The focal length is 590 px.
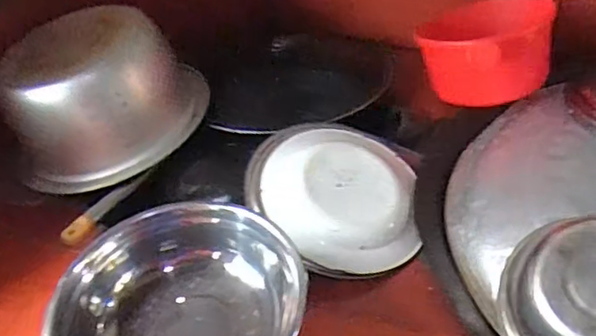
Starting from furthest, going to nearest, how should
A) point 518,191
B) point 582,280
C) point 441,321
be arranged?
point 518,191, point 441,321, point 582,280

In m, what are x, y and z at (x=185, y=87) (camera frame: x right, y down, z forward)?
(-0.162, -0.115, 0.850)

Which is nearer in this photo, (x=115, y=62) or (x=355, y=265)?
(x=355, y=265)

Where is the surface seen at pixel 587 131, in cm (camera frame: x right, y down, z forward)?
(38.2, -4.9, 78.3)

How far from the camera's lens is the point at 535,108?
87.2 cm

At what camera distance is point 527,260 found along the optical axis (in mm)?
628

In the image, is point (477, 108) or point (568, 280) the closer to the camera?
point (568, 280)

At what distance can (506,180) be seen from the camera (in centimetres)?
75.2

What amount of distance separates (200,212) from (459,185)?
0.39m

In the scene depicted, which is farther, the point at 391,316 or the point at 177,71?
the point at 177,71

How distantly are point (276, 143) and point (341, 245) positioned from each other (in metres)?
0.16

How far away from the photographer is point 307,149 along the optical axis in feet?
2.40

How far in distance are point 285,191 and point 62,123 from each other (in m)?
0.30

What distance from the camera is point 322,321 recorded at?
655 millimetres

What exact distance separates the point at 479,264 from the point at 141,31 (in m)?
0.55

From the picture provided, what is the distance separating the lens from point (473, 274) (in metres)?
0.69

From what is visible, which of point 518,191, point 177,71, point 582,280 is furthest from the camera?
point 177,71

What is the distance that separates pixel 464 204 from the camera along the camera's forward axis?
0.76 metres

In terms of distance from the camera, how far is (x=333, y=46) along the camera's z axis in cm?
97.7

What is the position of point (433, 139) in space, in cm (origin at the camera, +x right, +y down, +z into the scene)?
(20.9, -4.3, 91.4)

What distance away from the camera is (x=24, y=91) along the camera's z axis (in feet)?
2.47

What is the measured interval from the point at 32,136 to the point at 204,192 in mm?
230

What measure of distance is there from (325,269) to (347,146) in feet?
0.52
